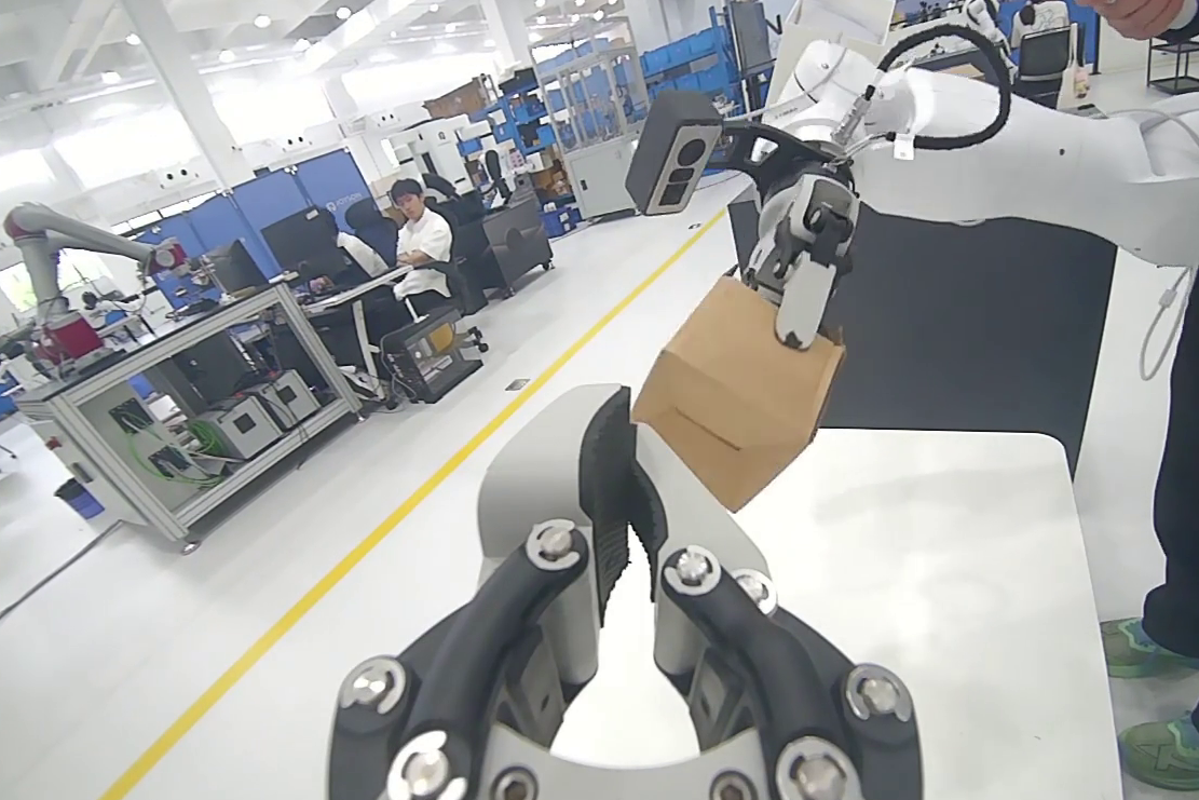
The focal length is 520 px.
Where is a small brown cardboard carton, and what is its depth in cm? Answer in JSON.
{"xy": [738, 402], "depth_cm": 24.9}
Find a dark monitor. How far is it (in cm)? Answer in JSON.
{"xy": [234, 271], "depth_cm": 295.6}
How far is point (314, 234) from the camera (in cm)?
275.3
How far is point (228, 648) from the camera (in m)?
1.80
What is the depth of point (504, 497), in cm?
10.3
